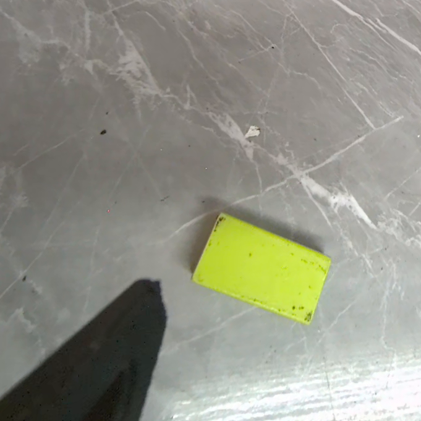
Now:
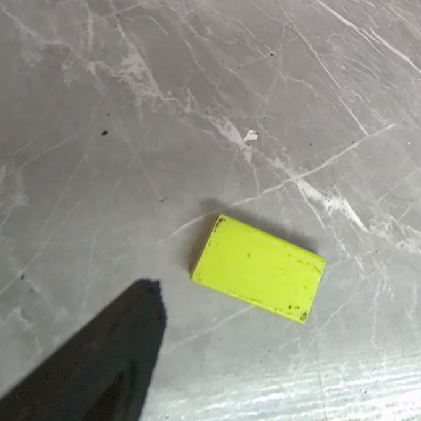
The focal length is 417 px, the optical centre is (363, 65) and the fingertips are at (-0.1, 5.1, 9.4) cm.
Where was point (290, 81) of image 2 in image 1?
[292, 75]
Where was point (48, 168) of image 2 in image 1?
[47, 168]
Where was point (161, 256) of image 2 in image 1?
[163, 256]
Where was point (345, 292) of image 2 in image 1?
[353, 290]
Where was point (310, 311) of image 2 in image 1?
[315, 311]
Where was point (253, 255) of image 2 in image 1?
[254, 254]
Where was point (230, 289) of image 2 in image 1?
[232, 289]
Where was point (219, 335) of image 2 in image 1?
[223, 336]
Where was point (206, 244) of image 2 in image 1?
[206, 244]
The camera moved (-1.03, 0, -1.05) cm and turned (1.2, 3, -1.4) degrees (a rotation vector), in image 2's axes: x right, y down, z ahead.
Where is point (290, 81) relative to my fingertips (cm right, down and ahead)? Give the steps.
In image 1: (292, 75)
Lens distortion: small
Corrected for the turn = (292, 75) rotated by (-1.2, -3, 1.4) degrees = (269, 82)
Disparity in x = 269 - 290 = -21 px
Pixels from centre = 269 - 363 = -94 px
Depth = (focal length × move right - pixels from centre × move ahead) / disparity = (417 × (-1.03) - (-94) × (-1.05)) / (-21) = (-429.51 - 98.7) / (-21) = -528.21 / (-21) = 25.2 cm
Right of the camera = (x - centre x) × depth / focal length = (290 - 363) × 25.2 / 417 = -4.4 cm
Down from the camera = (y - centre y) × depth / focal length = (81 - 65) × 25.2 / 417 = 1.0 cm
From the fingertips = (right, down, depth) - fingertips = (-4.4, 1.0, 25.2) - (-0.1, 5.1, 9.4) = (-4.3, -4.1, 15.8) cm
Would closing now pinch that exact spot? no
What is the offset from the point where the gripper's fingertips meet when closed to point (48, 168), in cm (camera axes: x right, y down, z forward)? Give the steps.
In image 1: (47, 168)
Lens distortion: small
Corrected for the turn = (47, 168) rotated by (-1.2, -3, 1.4) degrees = (7, 174)
Disparity in x = 7 - 48 = -41 px
Pixels from centre = 7 - 363 = -356 px
Depth = (focal length × move right - pixels from centre × move ahead) / disparity = (417 × (-1.03) - (-356) × (-1.05)) / (-41) = (-429.51 - 373.8) / (-41) = -803.31 / (-41) = 19.6 cm
Right of the camera ≈ -14.8 cm
Down from the camera ≈ 4.5 cm
From the fingertips = (right, down, depth) - fingertips = (-14.8, 4.5, 19.6) - (-0.1, 5.1, 9.4) = (-14.7, -0.6, 10.2) cm
Would closing now pinch that exact spot? no
